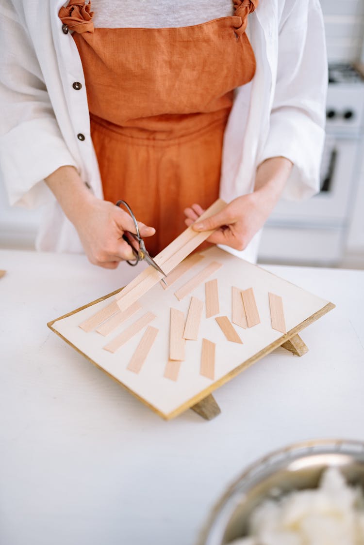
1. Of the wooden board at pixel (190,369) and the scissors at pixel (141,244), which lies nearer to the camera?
the wooden board
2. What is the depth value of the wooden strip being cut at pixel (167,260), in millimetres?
Roughly 836 mm from the viewpoint.
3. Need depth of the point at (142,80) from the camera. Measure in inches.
About 34.4 in.
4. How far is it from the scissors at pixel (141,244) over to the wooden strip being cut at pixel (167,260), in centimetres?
My estimate is 4.7 cm.
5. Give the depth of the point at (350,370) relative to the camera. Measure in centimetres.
That's 76.2 cm.
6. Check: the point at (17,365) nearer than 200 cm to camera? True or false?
True
